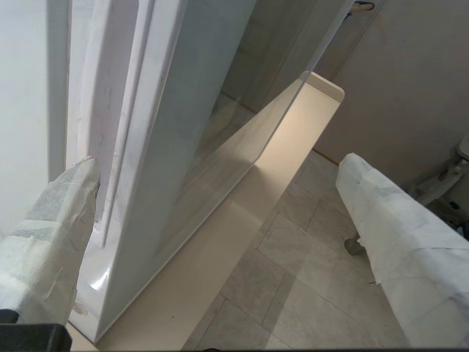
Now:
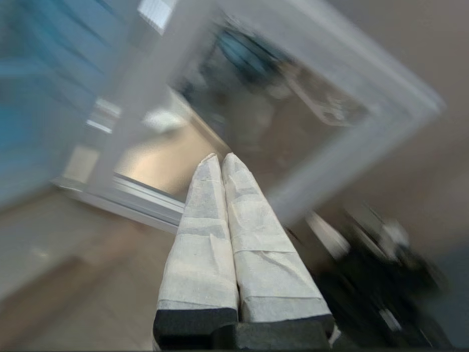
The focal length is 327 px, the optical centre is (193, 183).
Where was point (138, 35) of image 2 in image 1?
out of view
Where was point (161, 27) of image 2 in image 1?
out of view
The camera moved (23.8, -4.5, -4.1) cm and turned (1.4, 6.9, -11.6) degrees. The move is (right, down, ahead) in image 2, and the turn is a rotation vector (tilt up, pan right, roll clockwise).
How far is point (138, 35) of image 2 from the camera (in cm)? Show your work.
Same point in image 1: out of view, so can't triangulate
Estimated depth ≈ 38.1 cm
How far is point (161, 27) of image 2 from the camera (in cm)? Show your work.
Same point in image 1: out of view, so can't triangulate
Estimated depth ≈ 37.2 cm
